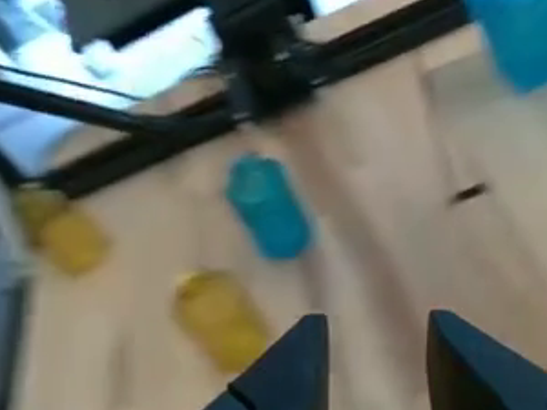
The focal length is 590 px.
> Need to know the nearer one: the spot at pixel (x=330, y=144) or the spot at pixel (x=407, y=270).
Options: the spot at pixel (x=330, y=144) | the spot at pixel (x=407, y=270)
the spot at pixel (x=407, y=270)
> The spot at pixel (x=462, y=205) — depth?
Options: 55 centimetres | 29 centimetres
55 centimetres
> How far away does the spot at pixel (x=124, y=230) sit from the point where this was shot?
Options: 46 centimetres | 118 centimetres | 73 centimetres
73 centimetres
